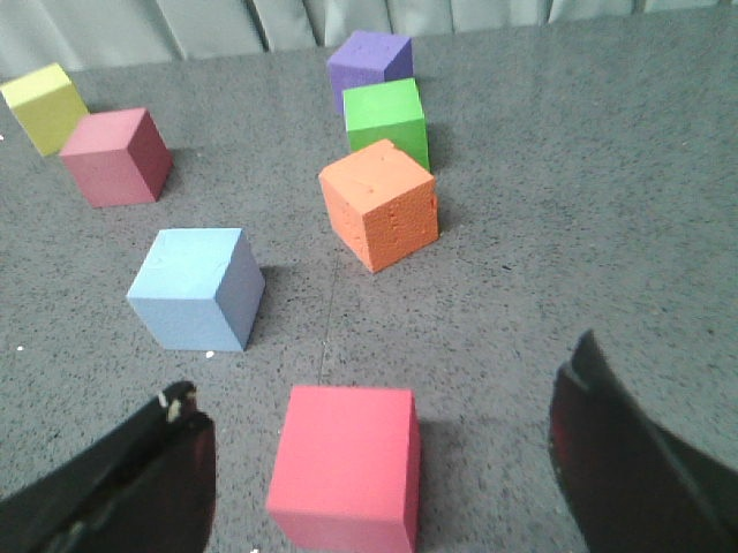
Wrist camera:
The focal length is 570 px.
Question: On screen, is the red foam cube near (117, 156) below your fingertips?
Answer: no

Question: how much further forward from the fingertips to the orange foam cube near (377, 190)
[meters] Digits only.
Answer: 0.279

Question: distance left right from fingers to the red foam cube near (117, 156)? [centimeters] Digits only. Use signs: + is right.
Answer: -21.0

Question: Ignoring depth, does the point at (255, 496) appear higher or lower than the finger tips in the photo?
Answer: lower

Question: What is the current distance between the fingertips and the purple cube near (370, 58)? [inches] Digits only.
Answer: 17.6

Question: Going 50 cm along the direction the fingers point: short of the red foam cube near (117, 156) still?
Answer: no

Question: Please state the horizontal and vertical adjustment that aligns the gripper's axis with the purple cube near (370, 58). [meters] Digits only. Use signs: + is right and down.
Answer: (-0.002, -0.064)

